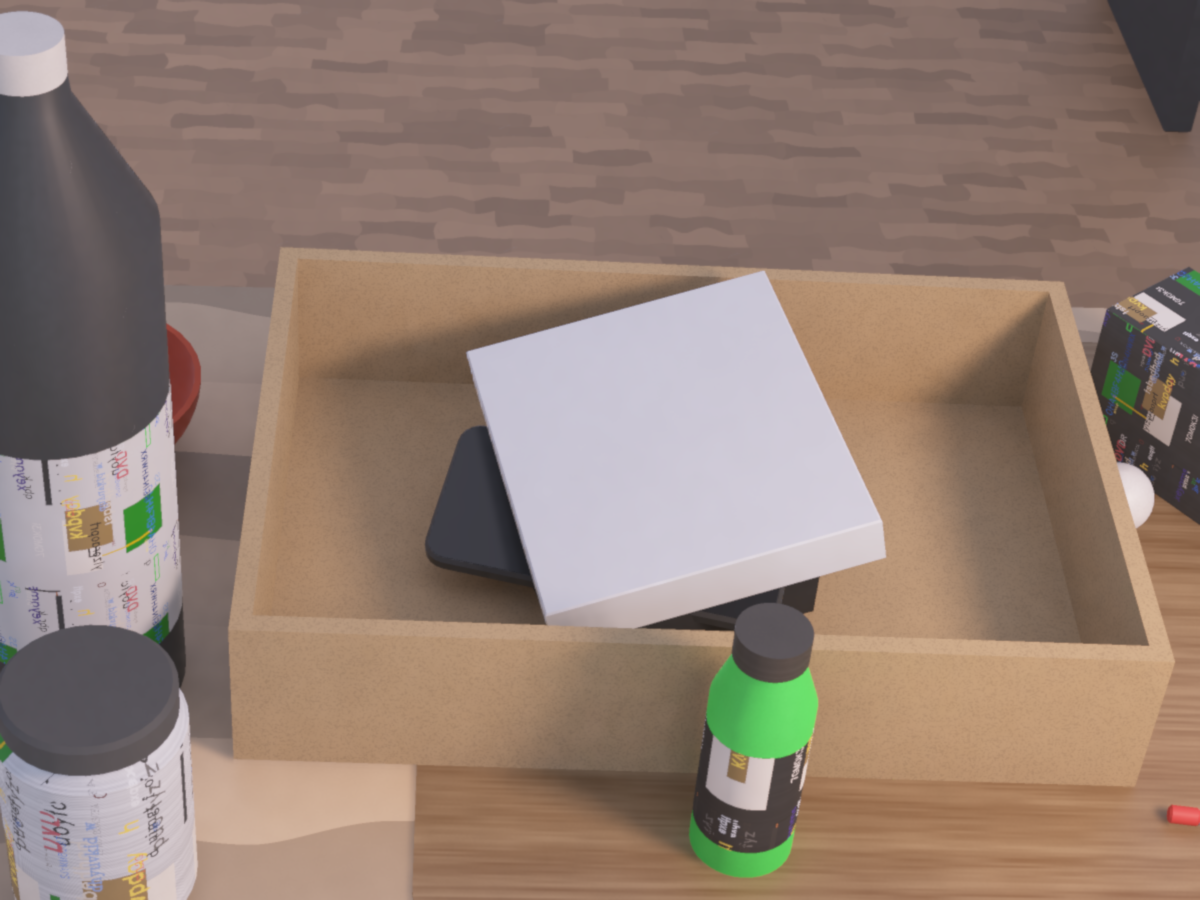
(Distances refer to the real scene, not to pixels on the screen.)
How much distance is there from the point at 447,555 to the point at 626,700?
5.04 inches

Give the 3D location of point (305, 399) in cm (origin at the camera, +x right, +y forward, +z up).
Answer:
(-14.4, 115.8, 2.5)

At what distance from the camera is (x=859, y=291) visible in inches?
45.08

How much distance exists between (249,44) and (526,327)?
182.7 cm

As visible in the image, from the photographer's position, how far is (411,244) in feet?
8.495

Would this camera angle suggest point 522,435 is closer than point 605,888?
No

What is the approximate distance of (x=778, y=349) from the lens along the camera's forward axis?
3.497 feet

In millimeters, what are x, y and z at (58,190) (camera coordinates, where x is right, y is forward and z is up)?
(-190, 828, 91)

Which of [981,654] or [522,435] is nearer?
[981,654]

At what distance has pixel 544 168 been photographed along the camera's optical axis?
272.3 centimetres

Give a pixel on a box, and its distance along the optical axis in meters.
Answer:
(671, 458), 1.025 meters

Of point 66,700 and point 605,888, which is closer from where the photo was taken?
point 66,700

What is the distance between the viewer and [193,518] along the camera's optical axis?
1.093m

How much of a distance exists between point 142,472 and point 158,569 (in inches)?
2.19

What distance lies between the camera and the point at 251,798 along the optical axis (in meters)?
0.966

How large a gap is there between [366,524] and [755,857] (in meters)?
0.259

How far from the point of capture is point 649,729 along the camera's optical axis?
3.198 ft

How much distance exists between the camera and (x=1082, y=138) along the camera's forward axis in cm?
285.6

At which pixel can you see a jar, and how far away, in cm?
[96,769], 84.1 cm
